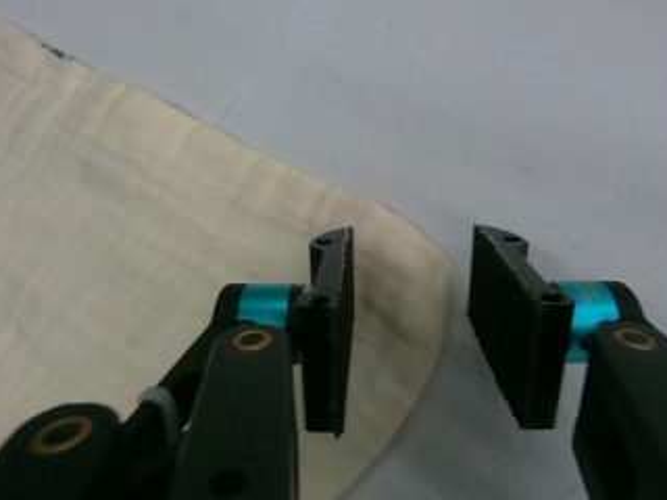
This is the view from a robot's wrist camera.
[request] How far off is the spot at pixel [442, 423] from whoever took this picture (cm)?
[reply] 10.1 centimeters.
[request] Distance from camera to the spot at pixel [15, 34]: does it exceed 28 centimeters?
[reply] No.
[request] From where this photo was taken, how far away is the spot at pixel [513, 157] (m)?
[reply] 0.116 meters.
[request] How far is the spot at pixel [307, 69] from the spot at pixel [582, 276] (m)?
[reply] 0.100 meters.
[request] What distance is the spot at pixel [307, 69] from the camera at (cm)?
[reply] 14.3 centimeters.
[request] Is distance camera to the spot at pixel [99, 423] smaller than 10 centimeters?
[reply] Yes.
